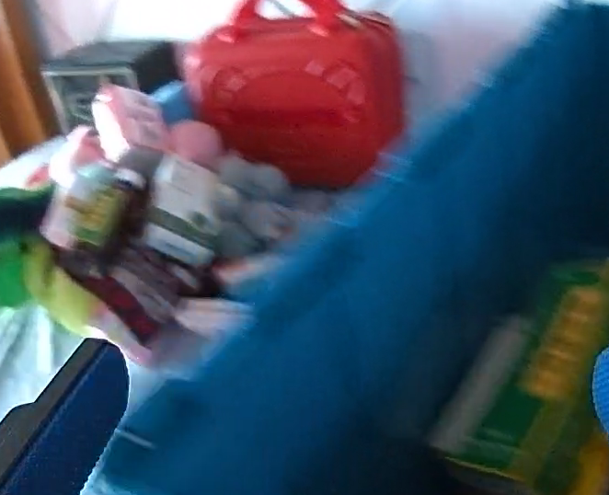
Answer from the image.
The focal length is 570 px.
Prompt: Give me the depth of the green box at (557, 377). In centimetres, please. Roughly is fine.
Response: ~30 centimetres

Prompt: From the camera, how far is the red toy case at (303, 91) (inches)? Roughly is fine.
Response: ~29 inches

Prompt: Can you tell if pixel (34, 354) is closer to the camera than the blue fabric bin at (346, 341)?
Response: Nope

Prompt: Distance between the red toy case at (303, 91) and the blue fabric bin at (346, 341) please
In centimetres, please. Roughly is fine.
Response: ~52 centimetres

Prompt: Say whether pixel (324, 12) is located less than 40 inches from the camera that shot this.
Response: Yep

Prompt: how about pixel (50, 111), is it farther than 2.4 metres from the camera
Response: Nope

